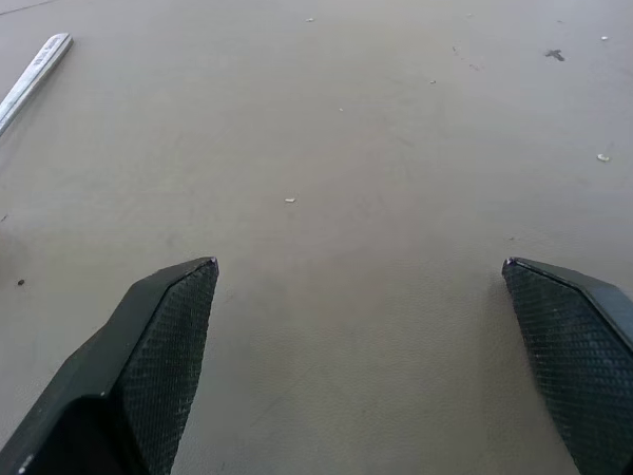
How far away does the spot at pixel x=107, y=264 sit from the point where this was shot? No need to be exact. That's 12 cm.
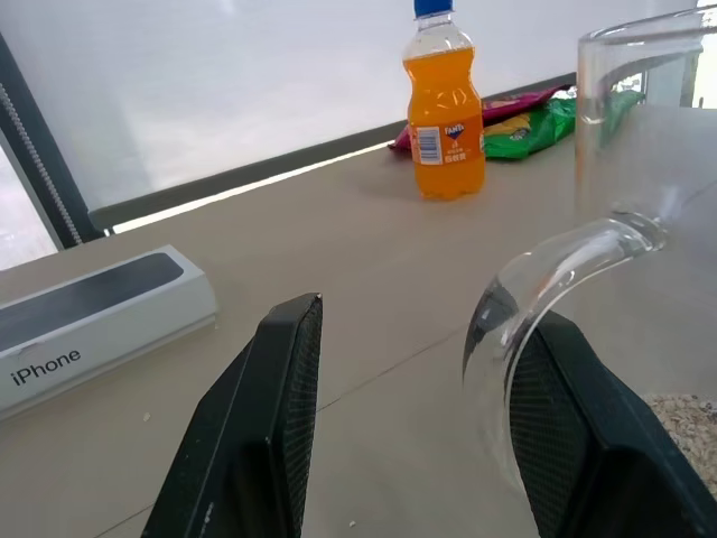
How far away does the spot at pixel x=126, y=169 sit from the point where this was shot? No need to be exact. That's 61 cm.
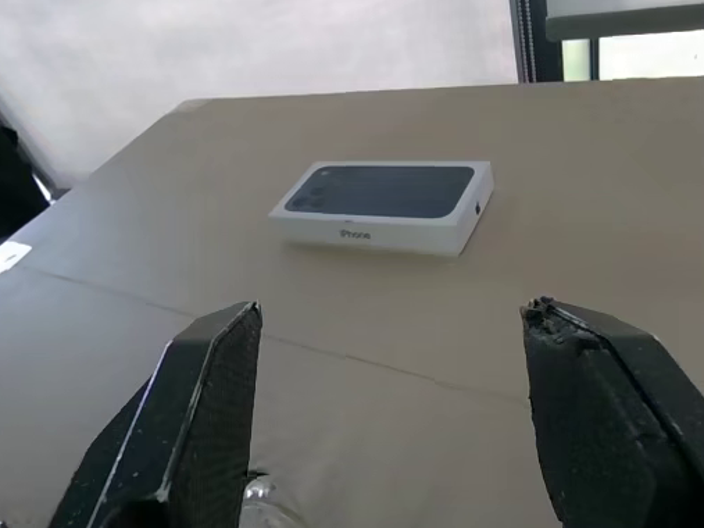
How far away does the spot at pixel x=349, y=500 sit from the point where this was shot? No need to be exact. That's 30 cm.
